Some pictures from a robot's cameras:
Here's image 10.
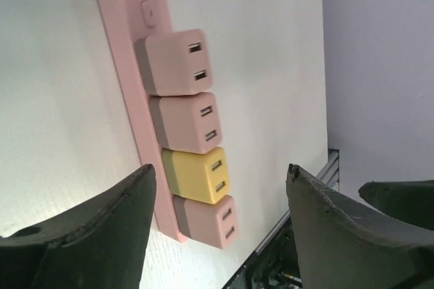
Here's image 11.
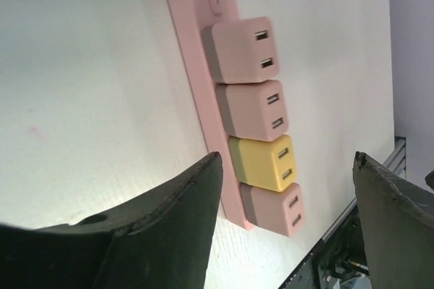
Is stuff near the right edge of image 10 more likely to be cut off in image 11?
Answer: yes
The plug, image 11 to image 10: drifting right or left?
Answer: left
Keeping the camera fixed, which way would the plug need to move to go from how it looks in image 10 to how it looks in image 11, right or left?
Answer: right
